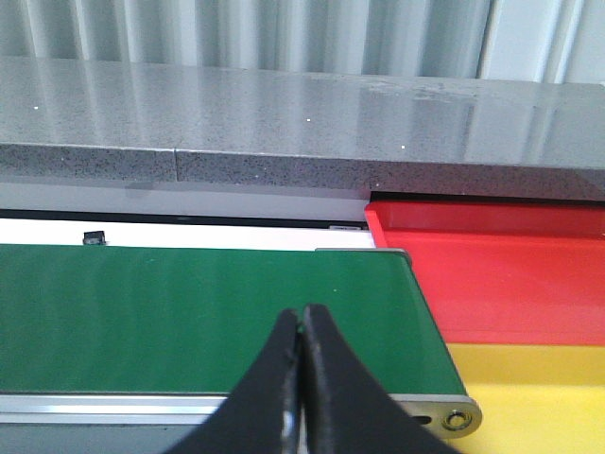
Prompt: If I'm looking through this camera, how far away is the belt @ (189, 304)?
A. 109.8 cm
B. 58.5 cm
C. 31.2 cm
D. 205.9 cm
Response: C.

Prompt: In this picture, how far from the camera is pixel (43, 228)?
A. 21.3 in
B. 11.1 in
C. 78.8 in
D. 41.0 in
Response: A.

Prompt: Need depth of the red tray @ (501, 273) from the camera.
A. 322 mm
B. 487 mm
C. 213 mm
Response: B.

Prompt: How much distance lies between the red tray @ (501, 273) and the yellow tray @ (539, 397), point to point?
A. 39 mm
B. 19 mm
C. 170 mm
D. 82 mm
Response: C.

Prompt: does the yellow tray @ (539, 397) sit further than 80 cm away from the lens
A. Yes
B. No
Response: B.

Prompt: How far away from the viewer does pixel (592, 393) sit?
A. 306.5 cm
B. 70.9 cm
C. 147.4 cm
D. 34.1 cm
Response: D.

